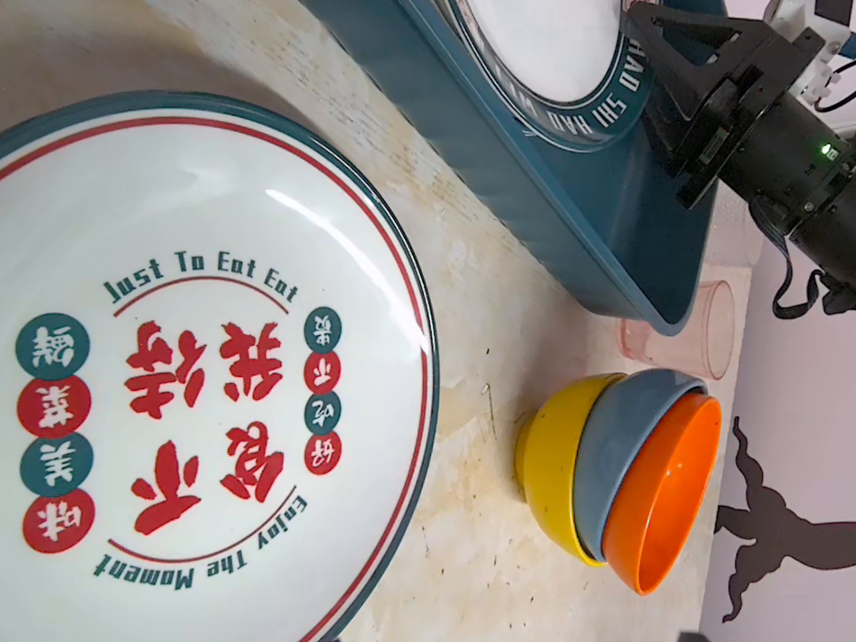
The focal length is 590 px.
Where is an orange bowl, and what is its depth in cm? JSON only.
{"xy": [695, 413], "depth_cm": 31.5}
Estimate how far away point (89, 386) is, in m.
0.185
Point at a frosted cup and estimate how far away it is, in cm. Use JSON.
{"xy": [701, 350], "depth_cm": 44.3}
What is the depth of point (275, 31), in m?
0.232
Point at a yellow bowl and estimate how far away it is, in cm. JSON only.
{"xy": [547, 446], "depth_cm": 34.6}
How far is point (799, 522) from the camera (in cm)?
77.4
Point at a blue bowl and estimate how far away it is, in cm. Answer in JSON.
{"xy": [635, 402], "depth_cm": 32.4}
